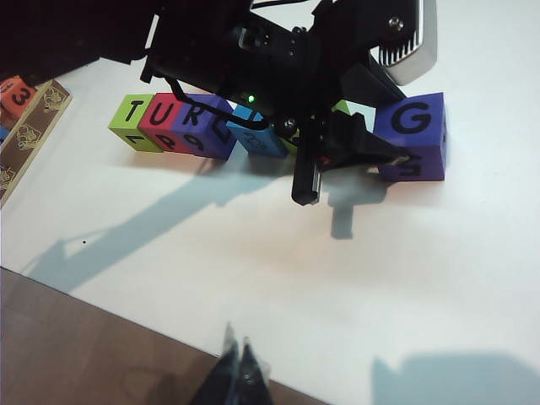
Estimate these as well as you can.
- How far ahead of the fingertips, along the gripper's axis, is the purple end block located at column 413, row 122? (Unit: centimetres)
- Approx. 22.1 centimetres.
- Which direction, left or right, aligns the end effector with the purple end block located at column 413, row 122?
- Right.
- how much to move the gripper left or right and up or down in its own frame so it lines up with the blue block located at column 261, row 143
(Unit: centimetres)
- Left: 1.0 centimetres / down: 6.9 centimetres.
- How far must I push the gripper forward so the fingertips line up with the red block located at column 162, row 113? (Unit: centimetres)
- Approx. 35.8 centimetres.
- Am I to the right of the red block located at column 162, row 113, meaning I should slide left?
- Yes.
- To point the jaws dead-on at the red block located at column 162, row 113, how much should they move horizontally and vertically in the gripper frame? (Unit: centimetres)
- Left: 12.6 centimetres / down: 6.1 centimetres.
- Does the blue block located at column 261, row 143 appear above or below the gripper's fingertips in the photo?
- Above.
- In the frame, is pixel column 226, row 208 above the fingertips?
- Yes.
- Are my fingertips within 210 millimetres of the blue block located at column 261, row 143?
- No.
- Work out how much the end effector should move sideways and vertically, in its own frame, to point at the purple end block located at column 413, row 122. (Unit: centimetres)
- Right: 11.0 centimetres / down: 2.1 centimetres.
